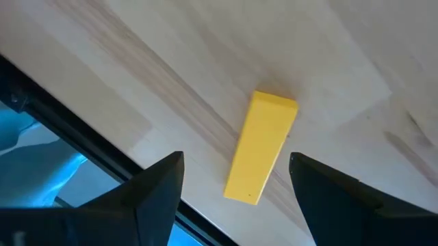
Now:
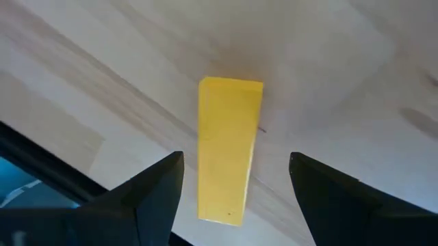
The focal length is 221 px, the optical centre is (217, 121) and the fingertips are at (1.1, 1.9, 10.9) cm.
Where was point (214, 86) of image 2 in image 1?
[261, 99]
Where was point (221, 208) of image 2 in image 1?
[243, 190]
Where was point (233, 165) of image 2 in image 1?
[260, 161]
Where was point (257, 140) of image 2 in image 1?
[284, 144]
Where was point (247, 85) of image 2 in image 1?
[284, 102]
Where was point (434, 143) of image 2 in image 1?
[403, 158]
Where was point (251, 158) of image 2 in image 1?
[276, 157]
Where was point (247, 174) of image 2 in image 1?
[270, 168]
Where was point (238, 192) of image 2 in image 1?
[259, 180]
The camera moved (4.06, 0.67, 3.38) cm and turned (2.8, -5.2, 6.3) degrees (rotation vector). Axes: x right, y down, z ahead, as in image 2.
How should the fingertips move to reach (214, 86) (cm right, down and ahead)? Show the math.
In image 1: (261, 99)
Lens distortion: small
Corrected for the turn = (261, 99) rotated by (-2.8, 5.2, -6.3) degrees = (280, 104)
Disparity in x = 280 − 214 = 66 px
Pixels from centre = 280 − 217 = 63 px
Depth = (focal length × move right − pixels from centre × move ahead) ÷ disparity = (221 × 4.06 − 63 × 3.38) ÷ 66 = (897.26 − 212.94) ÷ 66 = 684.32 ÷ 66 = 10.4 cm
Right of the camera = (x − centre x) × depth ÷ focal length = (214 − 217) × 10.4 ÷ 221 = -0.1 cm
Down from the camera = (y − centre y) × depth ÷ focal length = (86 − 121) × 10.4 ÷ 221 = -1.6 cm
Offset = (right, down, depth) − fingertips = (-0.1, -1.6, 10.4) − (1.1, 1.9, 10.9) = (-1.2, -3.5, -0.5) cm
Between the fingers? no
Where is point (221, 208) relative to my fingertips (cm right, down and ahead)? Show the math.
In image 1: (243, 190)
Lens distortion: small
Corrected for the turn = (243, 190) rotated by (-2.8, 5.2, -6.3) degrees = (273, 199)
Disparity in x = 273 − 221 = 52 px
Pixels from centre = 273 − 217 = 56 px
Depth = (focal length × move right − pixels from centre × move ahead) ÷ disparity = (221 × 4.06 − 56 × 3.38) ÷ 52 = (897.26 − 189.28) ÷ 52 = 707.98 ÷ 52 = 13.6 cm
Right of the camera = (x − centre x) × depth ÷ focal length = (221 − 217) × 13.6 ÷ 221 = 0.2 cm
Down from the camera = (y − centre y) × depth ÷ focal length = (208 − 121) × 13.6 ÷ 221 = 5.4 cm
Offset = (right, down, depth) − fingertips = (0.2, 5.4, 13.6) − (1.1, 1.9, 10.9) = (-0.9, 3.5, 2.7) cm
Between the fingers? no
